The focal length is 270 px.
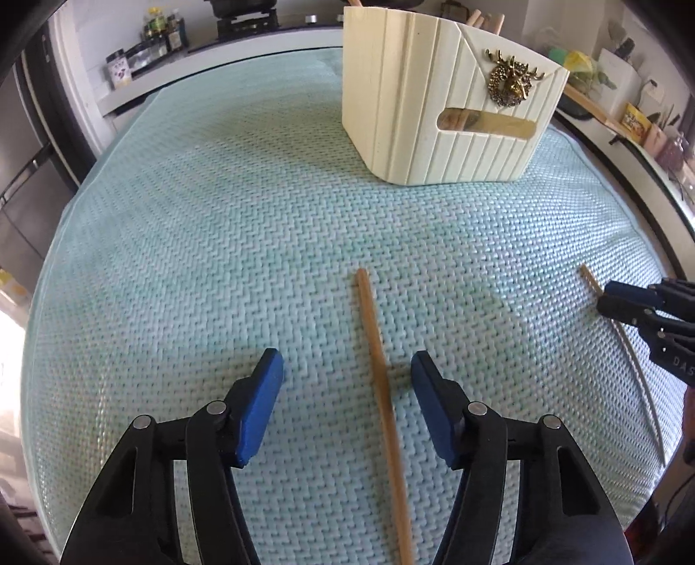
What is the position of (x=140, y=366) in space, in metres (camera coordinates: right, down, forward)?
(-0.118, 0.045, 0.117)

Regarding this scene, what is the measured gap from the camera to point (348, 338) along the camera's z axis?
130 mm

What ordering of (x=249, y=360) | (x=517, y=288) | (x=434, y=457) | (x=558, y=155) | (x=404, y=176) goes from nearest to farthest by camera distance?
1. (x=434, y=457)
2. (x=249, y=360)
3. (x=517, y=288)
4. (x=404, y=176)
5. (x=558, y=155)

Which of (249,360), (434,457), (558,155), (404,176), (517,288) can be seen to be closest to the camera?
(434,457)

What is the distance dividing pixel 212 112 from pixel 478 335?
38.2cm

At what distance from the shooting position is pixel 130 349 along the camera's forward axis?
12.1 centimetres

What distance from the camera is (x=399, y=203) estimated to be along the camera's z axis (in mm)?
176

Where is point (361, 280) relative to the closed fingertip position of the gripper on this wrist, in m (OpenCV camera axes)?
(0.009, -0.038, 0.012)

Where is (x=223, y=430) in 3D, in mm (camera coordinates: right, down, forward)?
(-37, 44, 68)

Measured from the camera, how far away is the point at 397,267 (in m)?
0.150

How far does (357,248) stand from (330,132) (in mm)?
144

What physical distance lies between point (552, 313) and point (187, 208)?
0.270 meters

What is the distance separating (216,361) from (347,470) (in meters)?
0.083

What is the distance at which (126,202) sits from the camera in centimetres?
18.4

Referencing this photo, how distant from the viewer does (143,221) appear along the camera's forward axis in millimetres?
171

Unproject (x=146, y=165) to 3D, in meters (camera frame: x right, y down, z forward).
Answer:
(-0.218, -0.134, 0.211)

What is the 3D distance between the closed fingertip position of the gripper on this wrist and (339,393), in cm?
2.0

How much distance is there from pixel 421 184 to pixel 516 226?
0.081 meters

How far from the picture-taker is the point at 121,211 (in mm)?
179

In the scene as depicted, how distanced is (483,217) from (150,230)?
9.89 inches

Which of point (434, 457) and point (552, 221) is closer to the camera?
point (434, 457)

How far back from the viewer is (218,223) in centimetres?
16.6

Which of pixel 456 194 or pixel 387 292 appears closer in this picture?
pixel 387 292

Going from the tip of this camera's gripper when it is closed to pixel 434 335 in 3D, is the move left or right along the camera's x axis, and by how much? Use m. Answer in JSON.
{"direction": "right", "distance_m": 0.046}

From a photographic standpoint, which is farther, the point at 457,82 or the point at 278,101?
the point at 278,101

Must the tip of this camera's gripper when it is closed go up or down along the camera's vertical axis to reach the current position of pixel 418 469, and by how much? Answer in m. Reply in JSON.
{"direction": "down", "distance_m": 0.047}

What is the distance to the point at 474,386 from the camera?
116mm
